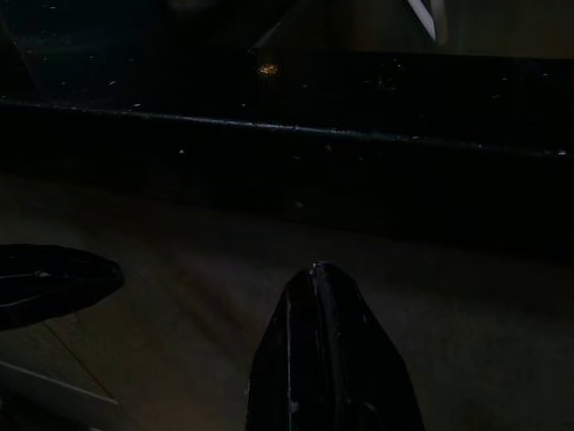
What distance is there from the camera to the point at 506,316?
0.189 m

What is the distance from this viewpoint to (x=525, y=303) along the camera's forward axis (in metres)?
0.179

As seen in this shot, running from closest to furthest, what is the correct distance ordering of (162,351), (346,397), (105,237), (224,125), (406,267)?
(346,397) < (224,125) < (406,267) < (105,237) < (162,351)

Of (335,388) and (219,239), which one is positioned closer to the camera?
(335,388)

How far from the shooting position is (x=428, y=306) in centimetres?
20.1

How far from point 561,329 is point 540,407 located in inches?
3.14

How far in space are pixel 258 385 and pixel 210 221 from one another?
0.150m

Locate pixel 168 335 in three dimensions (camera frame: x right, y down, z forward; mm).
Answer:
(-105, 105, 353)

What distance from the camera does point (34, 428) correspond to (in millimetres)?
815

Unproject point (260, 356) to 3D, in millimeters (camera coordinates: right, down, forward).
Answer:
(-5, 28, 80)

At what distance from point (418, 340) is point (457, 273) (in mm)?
63

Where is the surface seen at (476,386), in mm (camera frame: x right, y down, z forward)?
(112, 102, 239)

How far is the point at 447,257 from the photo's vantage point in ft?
0.570

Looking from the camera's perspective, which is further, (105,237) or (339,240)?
(105,237)

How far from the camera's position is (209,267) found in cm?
25.2

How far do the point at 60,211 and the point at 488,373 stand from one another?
277 millimetres

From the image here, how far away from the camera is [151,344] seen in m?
0.385

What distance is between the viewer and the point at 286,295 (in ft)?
0.301

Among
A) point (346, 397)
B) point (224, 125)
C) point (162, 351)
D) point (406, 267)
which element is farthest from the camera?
point (162, 351)

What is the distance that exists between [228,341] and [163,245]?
4.39 inches

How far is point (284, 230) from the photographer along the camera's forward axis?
0.200m

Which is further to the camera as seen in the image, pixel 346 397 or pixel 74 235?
pixel 74 235

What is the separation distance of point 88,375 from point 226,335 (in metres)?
0.367
